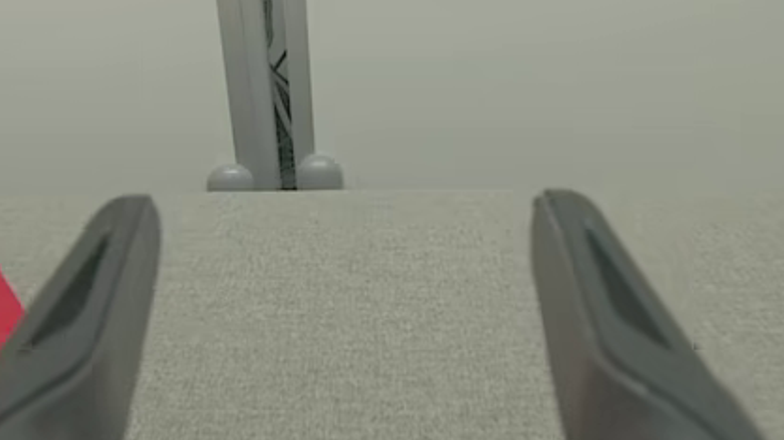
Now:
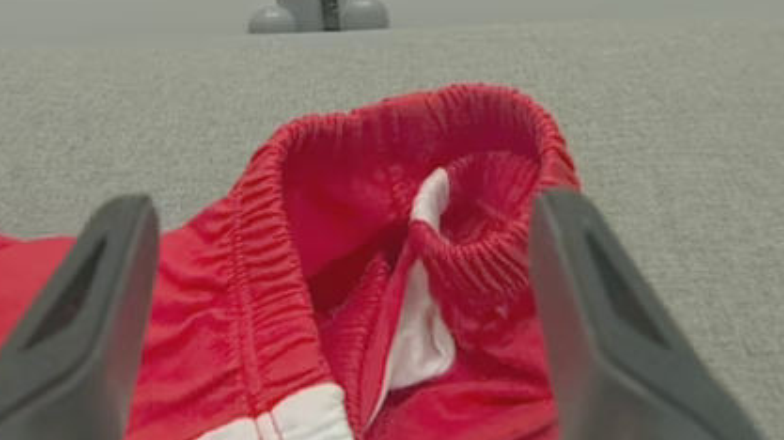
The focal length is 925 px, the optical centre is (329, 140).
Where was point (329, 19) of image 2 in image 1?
[286, 179]
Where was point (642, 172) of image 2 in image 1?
hidden
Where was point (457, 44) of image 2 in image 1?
[407, 205]
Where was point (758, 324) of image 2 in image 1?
out of view
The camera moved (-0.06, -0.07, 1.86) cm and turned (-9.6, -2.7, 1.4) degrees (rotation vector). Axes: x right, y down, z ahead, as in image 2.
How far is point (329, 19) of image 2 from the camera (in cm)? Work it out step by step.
Match in image 1: (286, 179)
Lens distortion: small
Corrected for the turn = (286, 179) rotated by (9.6, 2.7, -1.4) degrees = (329, 24)
Shift in y = 24 - 19 = 5 px, too small to triangulate
Estimated depth ≈ 76.5 cm
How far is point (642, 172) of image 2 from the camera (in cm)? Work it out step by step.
Match in image 1: hidden, so can't triangulate
Estimated depth ≈ 31.8 cm
